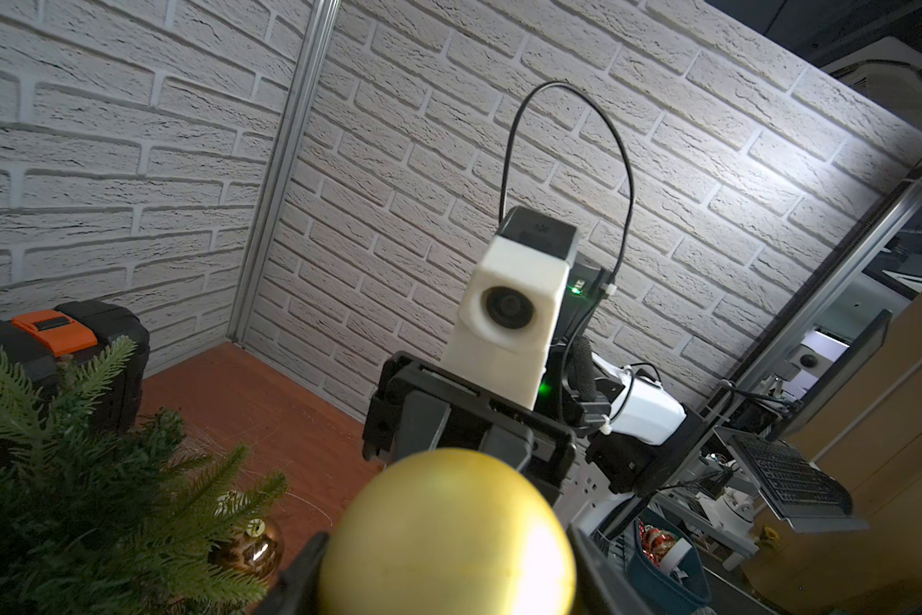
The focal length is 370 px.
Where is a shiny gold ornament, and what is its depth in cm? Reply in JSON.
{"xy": [449, 566], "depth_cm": 7.3}
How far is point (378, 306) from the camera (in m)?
0.860
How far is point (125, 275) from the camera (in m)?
0.598
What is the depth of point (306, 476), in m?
0.671
